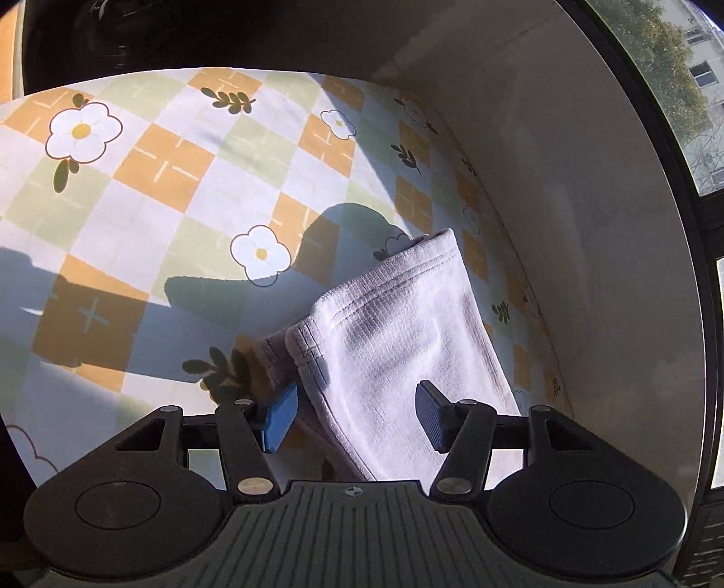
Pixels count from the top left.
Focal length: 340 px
nearer of point (447, 155) and the flowered checked tablecloth at (181, 168):
The flowered checked tablecloth at (181, 168)
nearer of point (279, 314) and point (71, 331):
Point (71, 331)
nearer of point (605, 257) and point (255, 221):
Point (255, 221)
nearer of point (620, 381) and point (182, 84):
Point (182, 84)
distance from the flowered checked tablecloth at (181, 168) to point (255, 221):
6.7 centimeters
